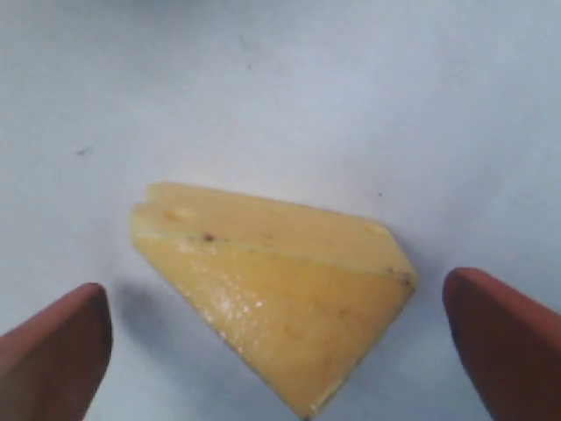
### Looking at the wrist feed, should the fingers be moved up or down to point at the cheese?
up

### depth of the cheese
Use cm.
~9.6 centimeters

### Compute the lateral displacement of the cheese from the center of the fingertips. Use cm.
right: 0.3 centimeters

